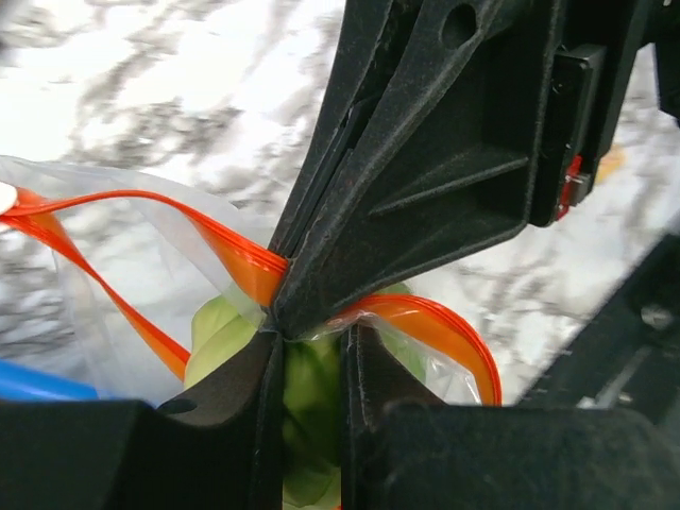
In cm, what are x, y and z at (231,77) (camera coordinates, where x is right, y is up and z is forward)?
(-10.3, 16.9, 43.8)

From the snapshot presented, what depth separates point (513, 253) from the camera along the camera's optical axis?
465 mm

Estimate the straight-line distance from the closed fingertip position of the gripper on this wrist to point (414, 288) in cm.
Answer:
29.3

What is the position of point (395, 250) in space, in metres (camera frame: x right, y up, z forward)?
(0.015, 0.001, 0.128)

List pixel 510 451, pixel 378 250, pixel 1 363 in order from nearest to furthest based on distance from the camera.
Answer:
pixel 510 451
pixel 378 250
pixel 1 363

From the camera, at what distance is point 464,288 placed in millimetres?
444

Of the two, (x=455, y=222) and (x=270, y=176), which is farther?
(x=270, y=176)

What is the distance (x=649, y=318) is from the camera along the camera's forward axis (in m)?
0.479

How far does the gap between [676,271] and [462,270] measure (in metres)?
0.257

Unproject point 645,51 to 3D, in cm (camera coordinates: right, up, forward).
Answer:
(38.5, 25.6, 57.4)

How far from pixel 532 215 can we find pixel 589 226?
41.6 centimetres

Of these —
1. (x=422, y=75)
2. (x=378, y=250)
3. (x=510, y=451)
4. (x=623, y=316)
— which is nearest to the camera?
(x=510, y=451)

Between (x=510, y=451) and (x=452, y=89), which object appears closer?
(x=510, y=451)

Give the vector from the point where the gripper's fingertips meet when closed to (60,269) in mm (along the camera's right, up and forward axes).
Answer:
(-212, 9, 208)

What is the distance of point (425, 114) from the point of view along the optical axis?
0.102 m

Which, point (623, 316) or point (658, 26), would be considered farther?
point (623, 316)

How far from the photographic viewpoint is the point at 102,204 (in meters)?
0.385

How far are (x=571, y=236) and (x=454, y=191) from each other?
1.351 ft

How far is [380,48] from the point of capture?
11.0 centimetres

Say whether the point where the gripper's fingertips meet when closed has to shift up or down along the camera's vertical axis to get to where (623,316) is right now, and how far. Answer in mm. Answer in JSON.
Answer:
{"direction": "down", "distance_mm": 44}

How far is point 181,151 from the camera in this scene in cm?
41.0

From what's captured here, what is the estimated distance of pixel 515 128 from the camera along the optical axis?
0.121 meters

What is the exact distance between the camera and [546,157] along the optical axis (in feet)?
0.410

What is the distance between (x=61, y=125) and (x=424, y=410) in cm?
44.9

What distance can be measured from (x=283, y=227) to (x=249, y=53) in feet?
1.269

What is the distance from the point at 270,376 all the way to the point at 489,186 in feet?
0.277

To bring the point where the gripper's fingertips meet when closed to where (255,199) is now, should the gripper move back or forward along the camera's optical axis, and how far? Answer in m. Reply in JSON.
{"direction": "forward", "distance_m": 0.267}
